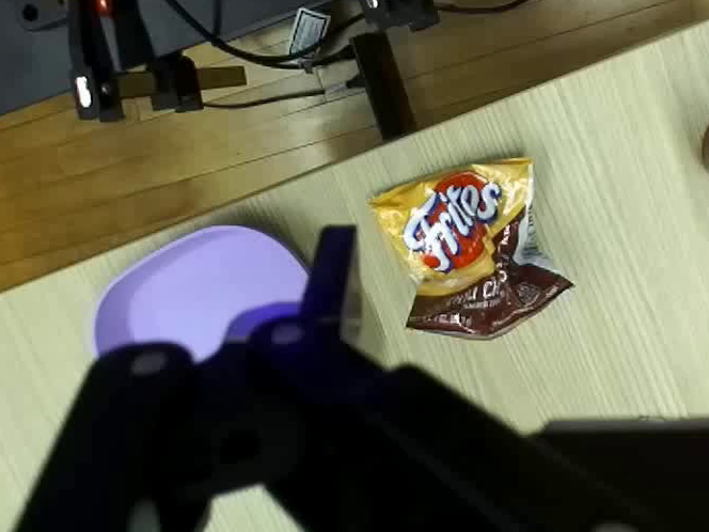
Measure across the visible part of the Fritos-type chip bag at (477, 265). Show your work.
Real size ≈ 11.3 cm
Opposite edges: (447, 171), (499, 333)
Size in the image = √((499 - 447)² + (333 - 171)²) = 170 px
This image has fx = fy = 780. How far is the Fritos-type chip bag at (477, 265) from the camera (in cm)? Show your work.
Distance = focal length · real size / size in the image = 780 · 11.3 / 170 = 51.8 cm
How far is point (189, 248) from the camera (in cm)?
58.4
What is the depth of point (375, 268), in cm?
57.6
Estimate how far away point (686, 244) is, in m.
0.542
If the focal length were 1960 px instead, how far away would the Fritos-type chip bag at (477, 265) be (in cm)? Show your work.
Distance = focal length · real size / size in the image = 1960 · 11.3 / 170 = 130.3 cm
